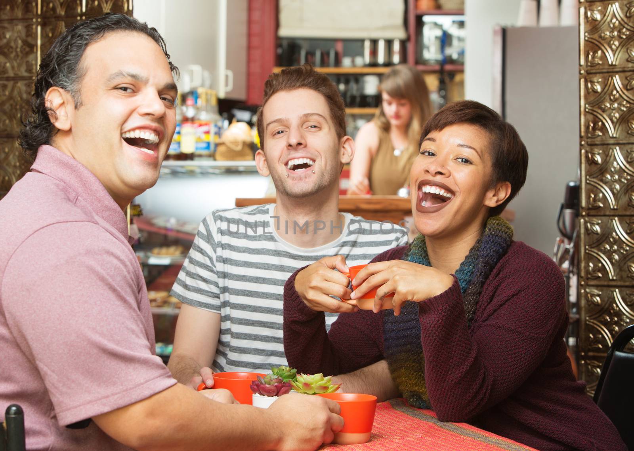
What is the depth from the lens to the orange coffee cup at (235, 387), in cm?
123.2
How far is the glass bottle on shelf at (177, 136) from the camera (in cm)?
375.0
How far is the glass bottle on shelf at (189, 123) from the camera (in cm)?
373.8
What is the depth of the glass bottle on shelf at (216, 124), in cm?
407.0
